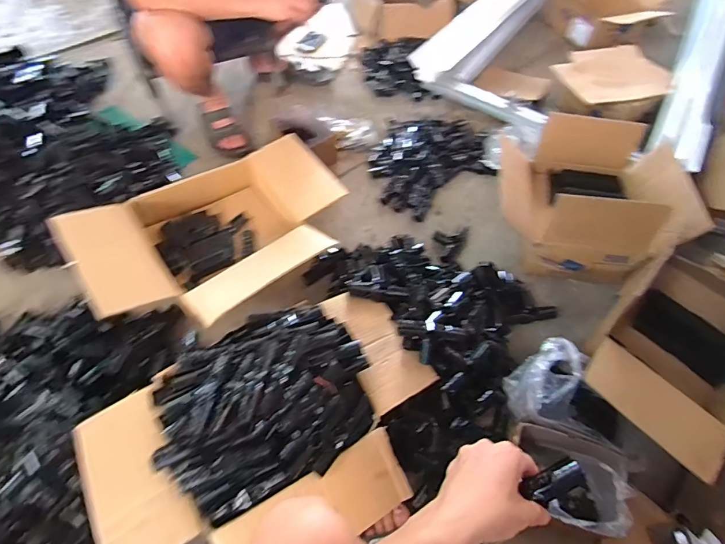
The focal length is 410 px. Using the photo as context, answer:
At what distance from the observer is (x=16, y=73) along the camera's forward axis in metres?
1.364

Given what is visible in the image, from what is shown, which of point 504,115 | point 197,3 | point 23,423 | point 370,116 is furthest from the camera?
point 370,116

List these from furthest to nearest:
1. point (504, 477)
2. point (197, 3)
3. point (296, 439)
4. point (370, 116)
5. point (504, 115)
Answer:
point (370, 116) > point (504, 115) > point (197, 3) > point (296, 439) > point (504, 477)

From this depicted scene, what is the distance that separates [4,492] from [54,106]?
1135mm

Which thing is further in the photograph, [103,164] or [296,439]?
[103,164]

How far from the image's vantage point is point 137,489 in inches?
26.83

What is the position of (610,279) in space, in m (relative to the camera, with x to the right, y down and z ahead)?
(0.628, 0.020, 0.973)

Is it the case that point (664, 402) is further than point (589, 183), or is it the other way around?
point (589, 183)

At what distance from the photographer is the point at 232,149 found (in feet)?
4.427

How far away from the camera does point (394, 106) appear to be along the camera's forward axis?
5.012 feet

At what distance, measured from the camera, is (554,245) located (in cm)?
99.6

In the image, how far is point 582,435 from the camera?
0.737 meters

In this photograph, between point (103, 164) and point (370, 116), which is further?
point (370, 116)

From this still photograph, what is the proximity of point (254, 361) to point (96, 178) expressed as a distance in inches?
29.95

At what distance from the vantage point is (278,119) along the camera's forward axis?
1.271 m

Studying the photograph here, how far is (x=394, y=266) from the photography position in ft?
3.110

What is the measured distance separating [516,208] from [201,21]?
908mm

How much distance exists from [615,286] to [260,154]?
0.973 metres

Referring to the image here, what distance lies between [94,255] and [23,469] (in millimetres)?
373

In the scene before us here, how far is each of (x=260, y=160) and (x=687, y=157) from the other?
131.0cm

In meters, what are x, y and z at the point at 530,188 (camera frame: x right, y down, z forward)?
(0.468, -0.230, 1.086)

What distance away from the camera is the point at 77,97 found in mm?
1404

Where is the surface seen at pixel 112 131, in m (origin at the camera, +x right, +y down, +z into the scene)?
(-0.751, -0.426, 1.331)
